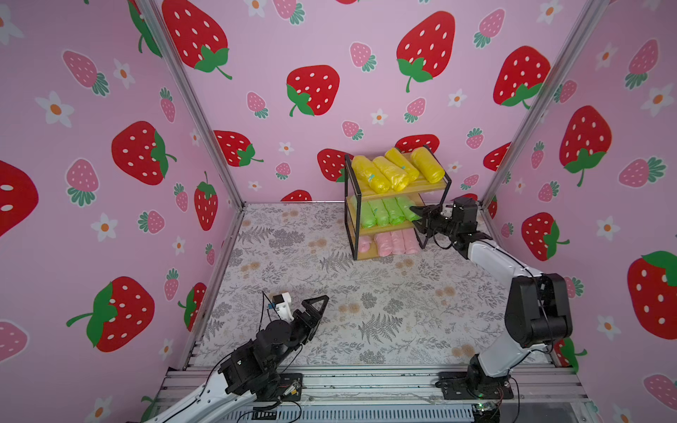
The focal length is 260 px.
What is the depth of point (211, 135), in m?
0.98
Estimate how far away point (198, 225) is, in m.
0.95
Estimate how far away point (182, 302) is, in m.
0.85
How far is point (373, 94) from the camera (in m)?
0.90
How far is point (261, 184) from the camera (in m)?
1.19
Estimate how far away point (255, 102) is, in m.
0.91
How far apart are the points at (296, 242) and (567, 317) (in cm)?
88.2
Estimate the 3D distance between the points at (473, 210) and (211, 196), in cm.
95.3
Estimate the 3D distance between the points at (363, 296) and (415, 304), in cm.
18.7
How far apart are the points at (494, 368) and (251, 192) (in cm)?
112.5
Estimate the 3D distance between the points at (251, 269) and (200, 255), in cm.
19.5
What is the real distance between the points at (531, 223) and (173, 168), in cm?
124.1
